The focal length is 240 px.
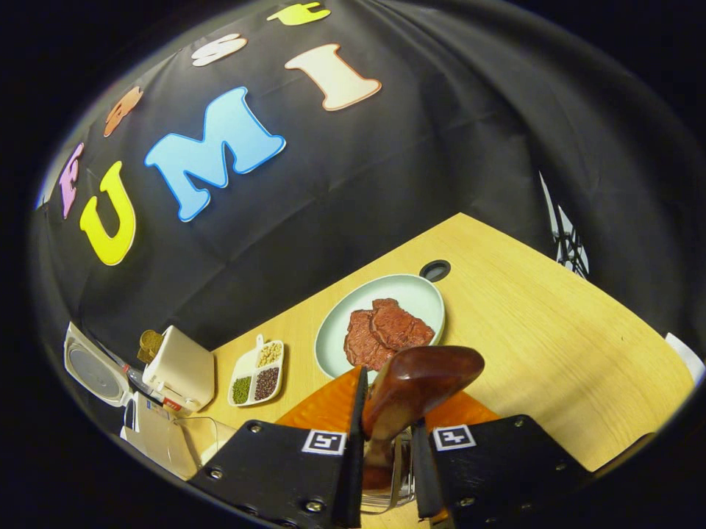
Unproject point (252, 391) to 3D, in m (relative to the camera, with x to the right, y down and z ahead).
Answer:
(-0.179, 0.241, 0.324)

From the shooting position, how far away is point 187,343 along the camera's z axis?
0.454 meters

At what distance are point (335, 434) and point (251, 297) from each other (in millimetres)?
602

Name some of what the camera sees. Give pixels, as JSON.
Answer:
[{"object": "chopstick holder", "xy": [386, 492]}, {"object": "toaster", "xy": [184, 366]}]

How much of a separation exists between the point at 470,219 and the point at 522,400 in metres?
0.402

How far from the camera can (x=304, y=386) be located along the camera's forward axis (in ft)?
0.990

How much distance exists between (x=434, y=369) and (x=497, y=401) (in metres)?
0.186

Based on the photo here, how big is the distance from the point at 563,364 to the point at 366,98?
671 millimetres

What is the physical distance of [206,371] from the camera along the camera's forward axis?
16.85 inches

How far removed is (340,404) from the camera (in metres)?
0.094

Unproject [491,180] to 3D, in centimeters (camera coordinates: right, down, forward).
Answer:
(34.2, -24.6, 48.8)

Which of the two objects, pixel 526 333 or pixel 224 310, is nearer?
pixel 526 333

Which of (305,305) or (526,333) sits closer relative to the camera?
(526,333)

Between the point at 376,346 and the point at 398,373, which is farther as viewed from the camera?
the point at 376,346

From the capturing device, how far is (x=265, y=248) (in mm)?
560

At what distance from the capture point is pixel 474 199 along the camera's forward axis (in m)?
0.533

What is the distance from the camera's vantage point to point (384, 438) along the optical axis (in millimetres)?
77

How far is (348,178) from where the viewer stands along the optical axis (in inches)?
20.43
